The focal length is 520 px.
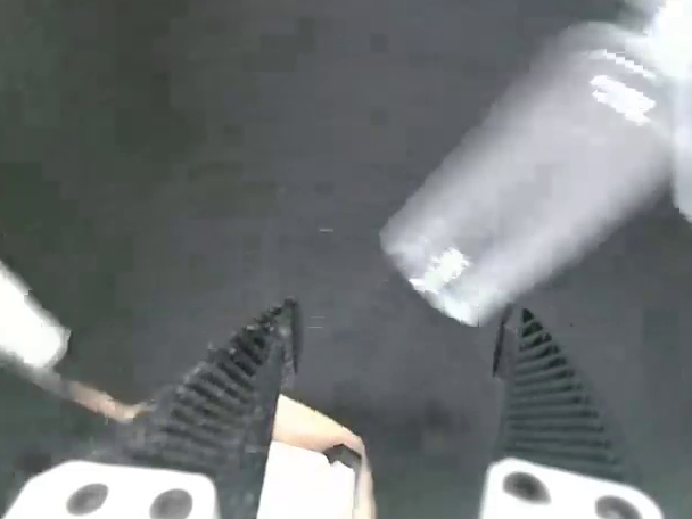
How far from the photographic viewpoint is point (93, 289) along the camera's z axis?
0.209m

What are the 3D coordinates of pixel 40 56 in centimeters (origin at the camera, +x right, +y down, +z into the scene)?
(-10.3, -6.9, 17.3)

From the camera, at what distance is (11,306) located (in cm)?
21.4

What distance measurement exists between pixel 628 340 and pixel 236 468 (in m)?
0.185

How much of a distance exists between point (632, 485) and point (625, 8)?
0.150 meters

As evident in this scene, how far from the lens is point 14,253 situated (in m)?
0.203

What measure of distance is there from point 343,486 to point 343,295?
77mm

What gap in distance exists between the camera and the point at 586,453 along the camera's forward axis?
84 millimetres

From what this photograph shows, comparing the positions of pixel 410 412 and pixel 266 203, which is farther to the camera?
pixel 410 412

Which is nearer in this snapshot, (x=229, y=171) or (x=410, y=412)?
(x=229, y=171)

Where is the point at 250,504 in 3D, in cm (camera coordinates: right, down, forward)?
(-1.7, 4.5, 9.5)

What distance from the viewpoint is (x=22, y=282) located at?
209 mm

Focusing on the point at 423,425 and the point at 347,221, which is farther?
the point at 423,425

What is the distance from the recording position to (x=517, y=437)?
0.088m

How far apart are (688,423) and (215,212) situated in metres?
0.223

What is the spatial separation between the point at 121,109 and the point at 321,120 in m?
0.070

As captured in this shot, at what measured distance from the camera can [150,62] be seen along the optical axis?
6.81 inches

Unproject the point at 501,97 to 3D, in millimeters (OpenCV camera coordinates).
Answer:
(53, -56, 176)

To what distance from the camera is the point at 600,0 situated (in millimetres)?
164

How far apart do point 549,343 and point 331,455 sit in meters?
0.136

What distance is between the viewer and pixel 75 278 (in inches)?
8.14
